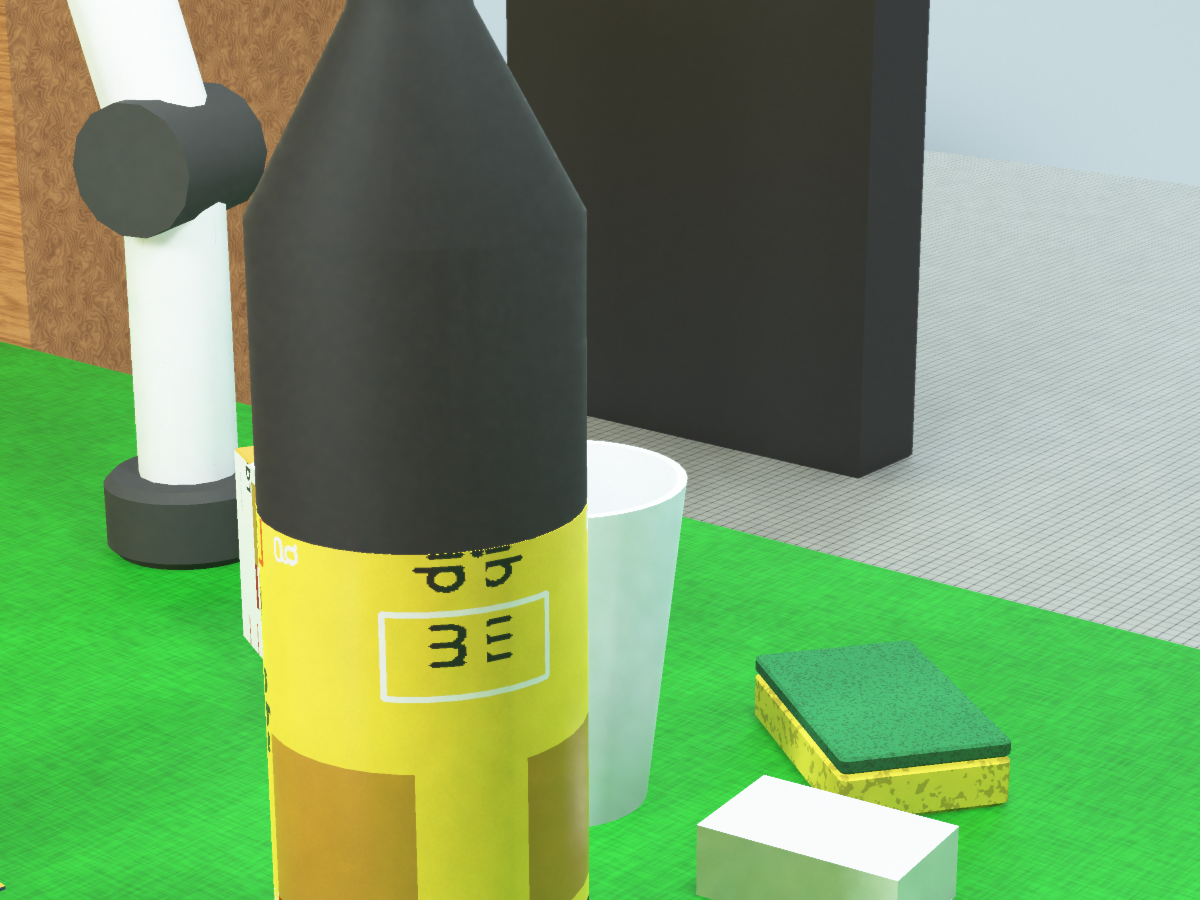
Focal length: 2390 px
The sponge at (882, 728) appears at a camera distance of 0.812 m.
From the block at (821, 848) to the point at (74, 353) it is 1.303 m.
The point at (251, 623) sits 0.943 m from the camera.
